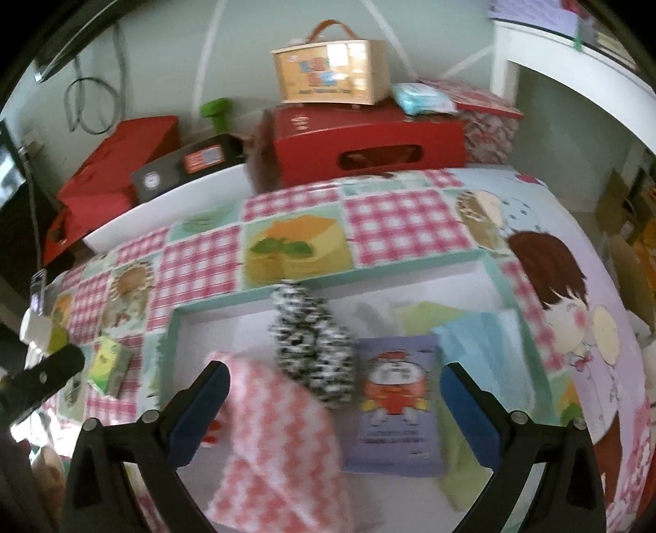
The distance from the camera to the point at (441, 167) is 14.9in.
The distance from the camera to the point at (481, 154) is 16.9in.
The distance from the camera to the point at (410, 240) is 9.7in.
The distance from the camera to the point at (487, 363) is 5.5in.
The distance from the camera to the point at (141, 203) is 12.9in.
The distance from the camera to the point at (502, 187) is 10.8in.
